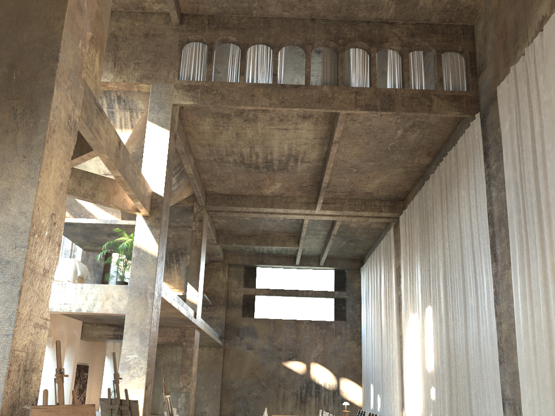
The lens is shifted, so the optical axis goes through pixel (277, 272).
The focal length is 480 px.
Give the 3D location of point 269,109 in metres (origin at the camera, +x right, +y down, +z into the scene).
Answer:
(-0.22, -4.25, 12.44)

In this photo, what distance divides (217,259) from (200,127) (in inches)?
542

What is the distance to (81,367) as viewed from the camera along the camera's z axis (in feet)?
60.7

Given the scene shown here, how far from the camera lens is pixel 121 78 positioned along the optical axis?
491 inches

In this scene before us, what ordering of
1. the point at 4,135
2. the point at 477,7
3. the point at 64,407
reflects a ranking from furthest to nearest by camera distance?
the point at 477,7 > the point at 4,135 > the point at 64,407

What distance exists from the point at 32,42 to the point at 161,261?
287 inches

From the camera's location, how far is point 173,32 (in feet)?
42.1

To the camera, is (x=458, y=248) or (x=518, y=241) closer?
(x=518, y=241)

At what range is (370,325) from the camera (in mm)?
24204

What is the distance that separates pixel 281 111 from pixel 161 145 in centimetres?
364

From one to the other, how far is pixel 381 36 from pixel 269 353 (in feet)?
61.0

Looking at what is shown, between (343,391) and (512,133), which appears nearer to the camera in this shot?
(512,133)

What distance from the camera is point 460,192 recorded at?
42.8 feet

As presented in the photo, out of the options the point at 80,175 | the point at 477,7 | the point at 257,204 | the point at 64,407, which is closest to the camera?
the point at 64,407

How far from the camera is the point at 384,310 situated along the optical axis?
21.5 metres

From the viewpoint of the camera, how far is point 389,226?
21.9m

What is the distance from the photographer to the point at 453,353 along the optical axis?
1310 centimetres

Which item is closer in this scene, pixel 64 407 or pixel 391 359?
pixel 64 407

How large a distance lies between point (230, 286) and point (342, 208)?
11.0 m

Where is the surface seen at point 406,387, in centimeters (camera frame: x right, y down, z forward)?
(475, 423, 1757)

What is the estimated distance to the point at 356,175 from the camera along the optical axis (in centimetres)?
1738

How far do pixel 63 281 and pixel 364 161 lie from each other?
403 inches

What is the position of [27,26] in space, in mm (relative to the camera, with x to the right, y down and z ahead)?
(-2542, -2502, 4840)
